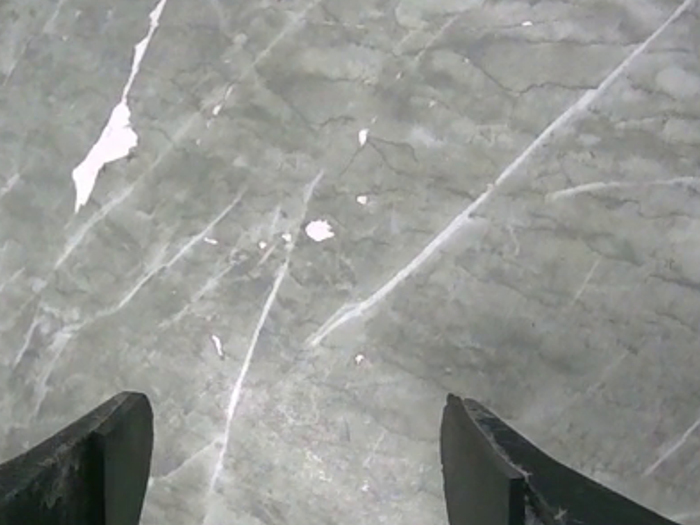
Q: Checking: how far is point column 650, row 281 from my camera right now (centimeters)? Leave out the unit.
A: 18.8
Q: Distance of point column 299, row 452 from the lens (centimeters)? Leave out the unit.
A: 21.8
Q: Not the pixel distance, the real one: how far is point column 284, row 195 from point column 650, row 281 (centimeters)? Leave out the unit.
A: 10.2
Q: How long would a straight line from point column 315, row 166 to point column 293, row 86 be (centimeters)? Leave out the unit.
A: 2.5
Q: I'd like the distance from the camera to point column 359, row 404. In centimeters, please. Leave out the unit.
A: 21.3
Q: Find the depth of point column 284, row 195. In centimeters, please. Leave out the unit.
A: 22.8
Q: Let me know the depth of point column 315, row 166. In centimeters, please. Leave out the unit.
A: 22.5
